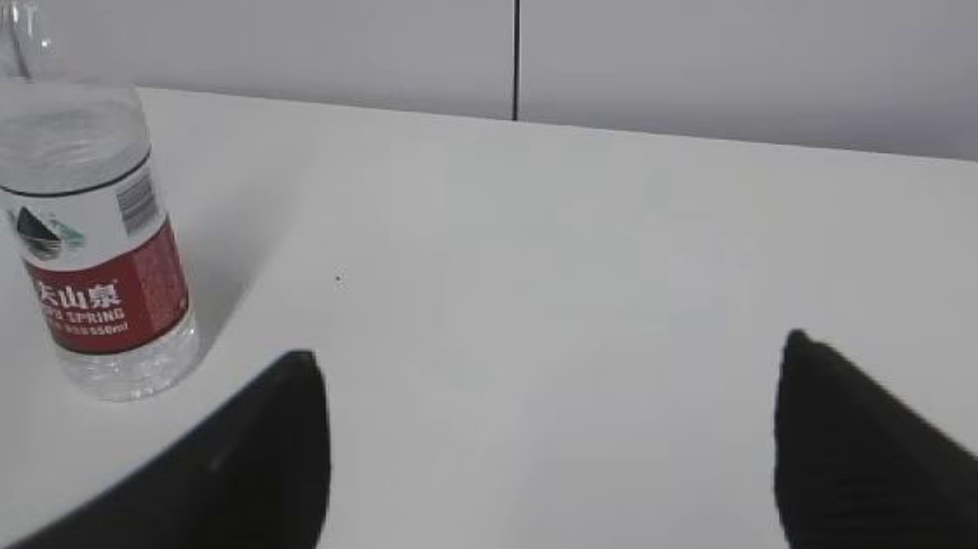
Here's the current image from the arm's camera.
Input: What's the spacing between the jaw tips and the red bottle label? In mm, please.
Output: about 310 millimetres
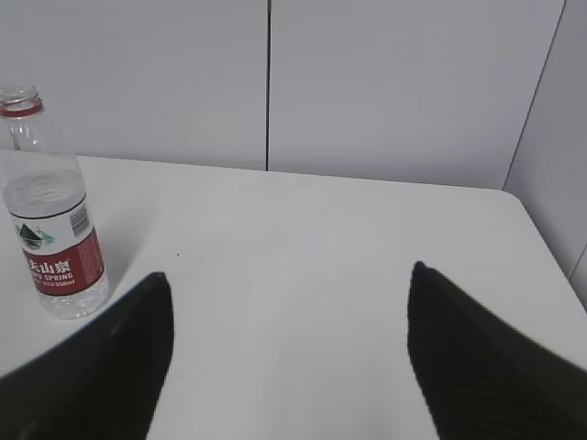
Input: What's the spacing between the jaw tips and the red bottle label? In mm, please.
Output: about 329 millimetres
